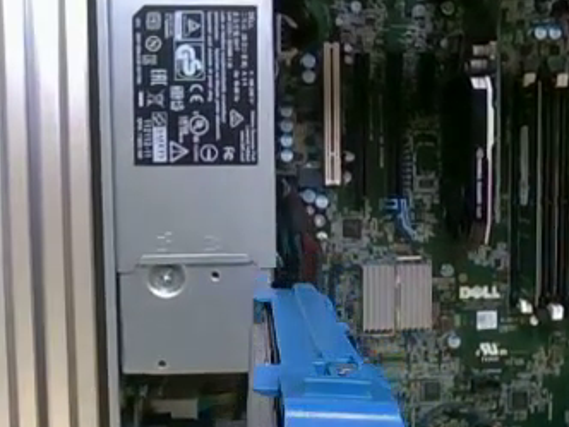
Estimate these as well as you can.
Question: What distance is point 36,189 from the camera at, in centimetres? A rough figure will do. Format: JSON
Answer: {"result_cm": 43}

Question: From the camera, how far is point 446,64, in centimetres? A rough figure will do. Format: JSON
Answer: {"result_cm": 43}

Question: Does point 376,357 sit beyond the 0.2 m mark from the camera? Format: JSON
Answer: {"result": true}

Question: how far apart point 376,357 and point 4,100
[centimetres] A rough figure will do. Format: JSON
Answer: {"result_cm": 29}

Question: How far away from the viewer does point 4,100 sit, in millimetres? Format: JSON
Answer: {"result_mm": 429}

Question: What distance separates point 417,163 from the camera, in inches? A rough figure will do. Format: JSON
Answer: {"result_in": 17}

